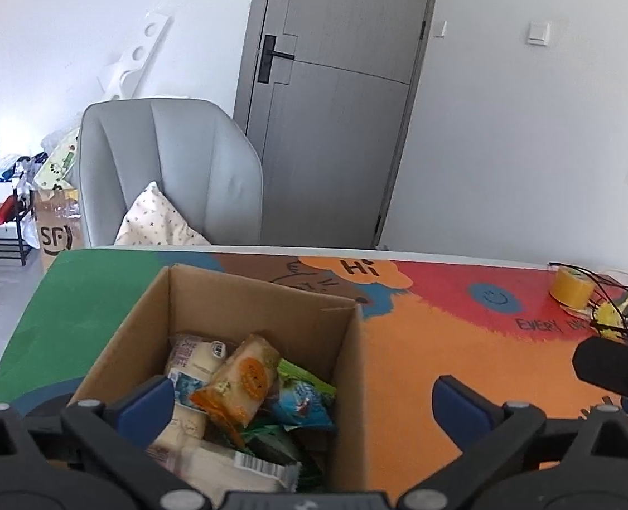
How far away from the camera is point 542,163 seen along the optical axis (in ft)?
3.868

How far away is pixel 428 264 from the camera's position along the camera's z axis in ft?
2.204

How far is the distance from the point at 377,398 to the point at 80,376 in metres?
0.273

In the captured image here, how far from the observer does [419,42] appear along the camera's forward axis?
6.170 feet

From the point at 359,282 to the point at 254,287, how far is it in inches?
10.84

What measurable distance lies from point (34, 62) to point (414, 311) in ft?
6.359

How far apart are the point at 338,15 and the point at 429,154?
2.600 feet

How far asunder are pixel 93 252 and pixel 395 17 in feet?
6.161

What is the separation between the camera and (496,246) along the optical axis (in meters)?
1.393

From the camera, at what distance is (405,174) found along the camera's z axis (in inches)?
81.63

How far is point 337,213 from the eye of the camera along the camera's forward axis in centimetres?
222.0

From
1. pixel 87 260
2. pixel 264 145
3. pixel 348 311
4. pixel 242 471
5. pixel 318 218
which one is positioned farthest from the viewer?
pixel 318 218

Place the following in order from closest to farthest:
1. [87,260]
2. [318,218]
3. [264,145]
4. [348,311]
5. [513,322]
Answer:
[348,311] → [87,260] → [513,322] → [264,145] → [318,218]

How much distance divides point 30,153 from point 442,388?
6.955 ft

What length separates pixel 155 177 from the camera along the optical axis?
883 mm

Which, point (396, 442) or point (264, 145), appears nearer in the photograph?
point (396, 442)

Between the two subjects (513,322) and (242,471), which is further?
(513,322)

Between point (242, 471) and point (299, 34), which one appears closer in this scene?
point (242, 471)

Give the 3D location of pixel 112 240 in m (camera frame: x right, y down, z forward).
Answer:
(-0.393, -0.033, 0.747)

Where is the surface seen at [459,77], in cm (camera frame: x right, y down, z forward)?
(63.4, -78.1, 161.7)

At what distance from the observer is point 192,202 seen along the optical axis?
960 mm

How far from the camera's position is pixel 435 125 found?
1800 millimetres

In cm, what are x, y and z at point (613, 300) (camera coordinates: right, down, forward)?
(64.2, 8.5, 71.6)
